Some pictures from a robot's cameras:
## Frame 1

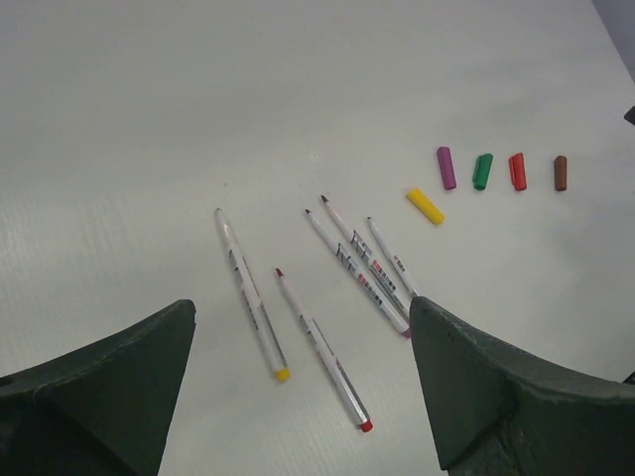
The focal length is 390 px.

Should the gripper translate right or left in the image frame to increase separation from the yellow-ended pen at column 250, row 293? Right
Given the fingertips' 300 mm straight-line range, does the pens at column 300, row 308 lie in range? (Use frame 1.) Yes
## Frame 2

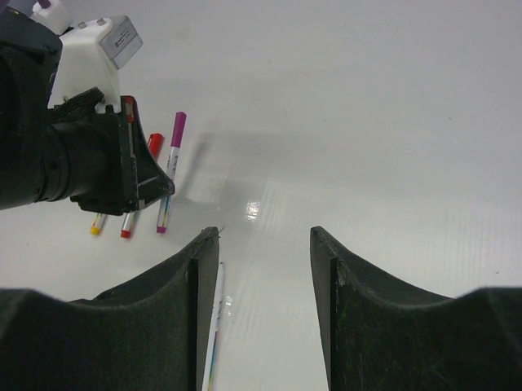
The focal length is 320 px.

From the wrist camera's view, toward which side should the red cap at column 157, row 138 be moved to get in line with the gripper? Right
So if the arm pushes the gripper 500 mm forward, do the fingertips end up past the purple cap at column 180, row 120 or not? Yes
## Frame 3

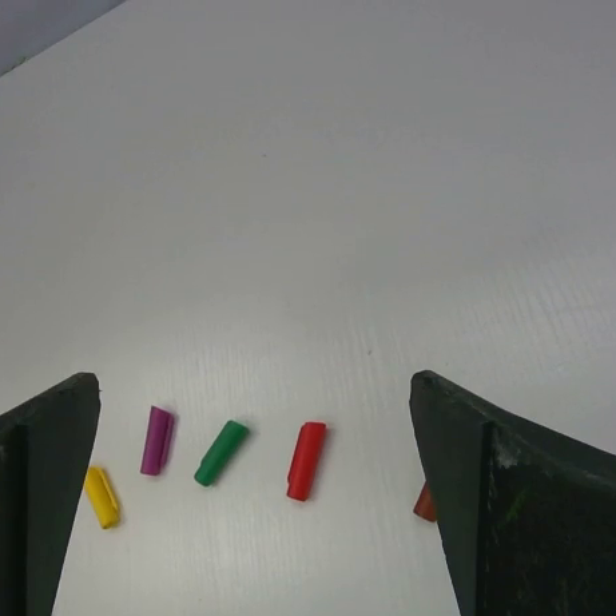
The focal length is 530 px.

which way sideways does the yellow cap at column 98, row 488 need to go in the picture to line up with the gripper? Right
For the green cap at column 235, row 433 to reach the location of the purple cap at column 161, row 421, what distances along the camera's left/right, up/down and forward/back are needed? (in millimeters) Left: 47 mm, up: 2 mm, forward: 26 mm
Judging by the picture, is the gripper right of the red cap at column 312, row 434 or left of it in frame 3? Left
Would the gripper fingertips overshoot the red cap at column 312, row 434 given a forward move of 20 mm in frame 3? No
